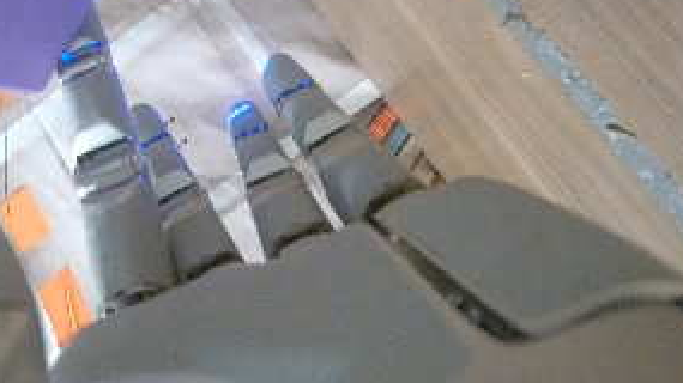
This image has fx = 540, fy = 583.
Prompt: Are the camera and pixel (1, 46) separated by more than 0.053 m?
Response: Yes.

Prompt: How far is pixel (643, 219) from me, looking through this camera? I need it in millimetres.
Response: About 281 mm.

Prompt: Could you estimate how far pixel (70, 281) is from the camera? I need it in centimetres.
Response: About 47.6 cm.

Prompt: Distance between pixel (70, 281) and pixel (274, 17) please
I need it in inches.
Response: About 12.1 in.

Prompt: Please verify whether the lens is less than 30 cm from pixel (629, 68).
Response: Yes.

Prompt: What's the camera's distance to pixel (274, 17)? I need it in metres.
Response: About 0.516 m.

